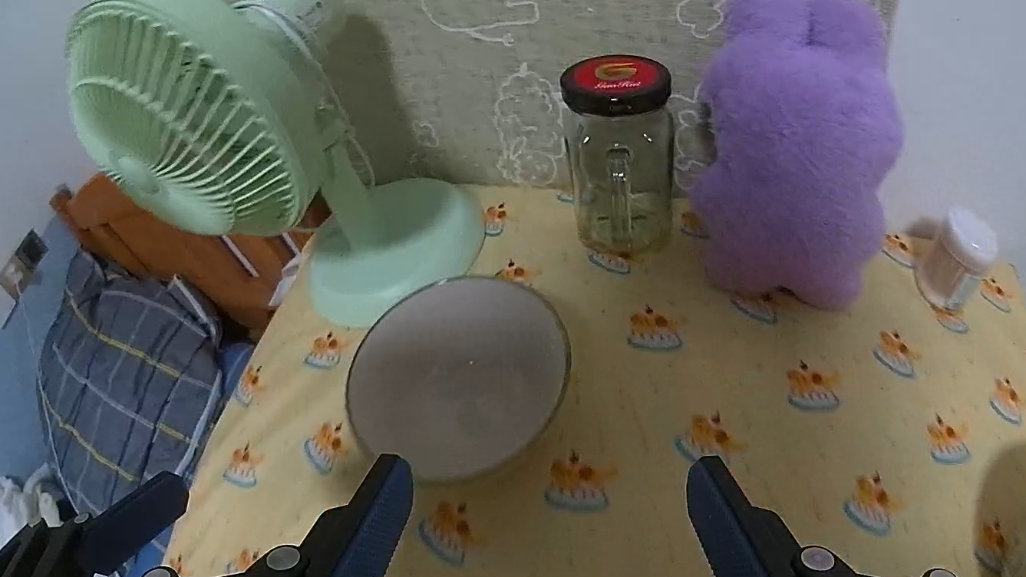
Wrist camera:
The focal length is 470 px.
- how far away is the purple plush from the camera in this shot
In mm, please. Leave out the unit.
= 221
- Quick check: width of the smaller bowl seen at (460, 374), in mm? Leave out the unit.
= 126
- What is the true 3D distance from the green fan seen at (204, 103) to the purple plush seen at (796, 90), in mm? Leave out the unit.
= 312
- What's the z-distance of the green fan from the camera, in mm? Leave out the unit.
= 152
